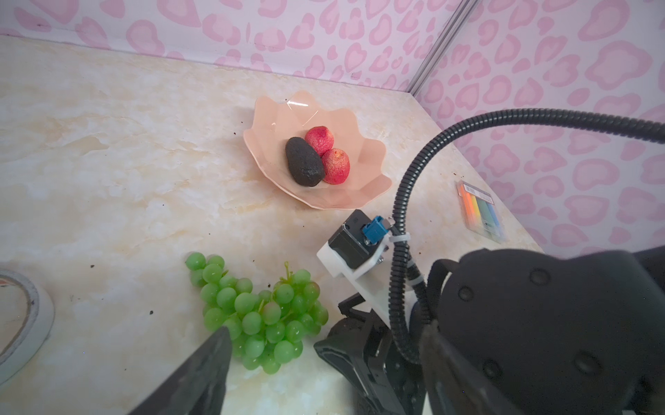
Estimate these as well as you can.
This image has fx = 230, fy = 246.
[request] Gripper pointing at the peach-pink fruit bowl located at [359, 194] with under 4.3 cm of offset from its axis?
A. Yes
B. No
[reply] B
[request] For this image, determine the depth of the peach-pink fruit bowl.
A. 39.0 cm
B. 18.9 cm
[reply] A
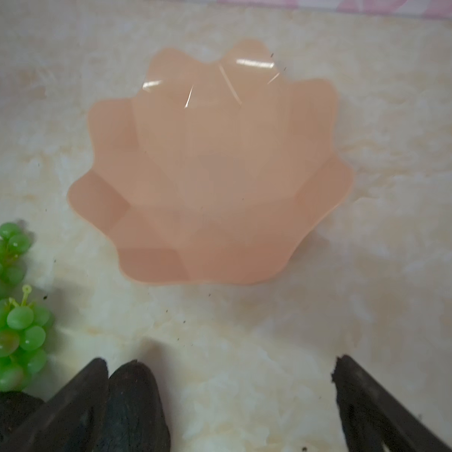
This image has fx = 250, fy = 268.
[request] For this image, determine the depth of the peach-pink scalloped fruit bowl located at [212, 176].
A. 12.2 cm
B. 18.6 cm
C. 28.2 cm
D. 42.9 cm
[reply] C
